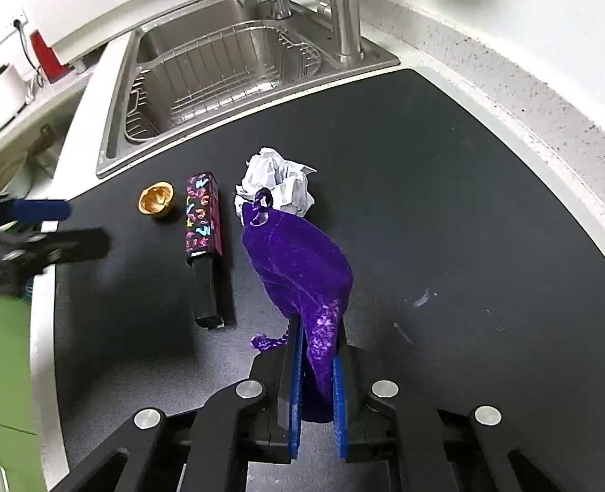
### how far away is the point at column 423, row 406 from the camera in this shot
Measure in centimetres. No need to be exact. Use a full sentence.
The camera sees the point at column 423, row 406 at a depth of 7 cm.

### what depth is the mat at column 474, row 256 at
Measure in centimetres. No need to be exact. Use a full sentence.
From where the picture was taken, the mat at column 474, row 256 is about 20 cm away.

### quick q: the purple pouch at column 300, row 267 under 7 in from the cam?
yes

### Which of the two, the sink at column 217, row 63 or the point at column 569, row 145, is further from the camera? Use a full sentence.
Of the sink at column 217, row 63 and the point at column 569, row 145, the camera is farther from the sink at column 217, row 63.

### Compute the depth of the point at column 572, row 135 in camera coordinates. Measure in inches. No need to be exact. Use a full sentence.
From the lens, the point at column 572, row 135 is about 8 in away.

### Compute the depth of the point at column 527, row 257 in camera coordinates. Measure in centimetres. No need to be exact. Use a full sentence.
The point at column 527, row 257 lies at roughly 20 cm from the camera.

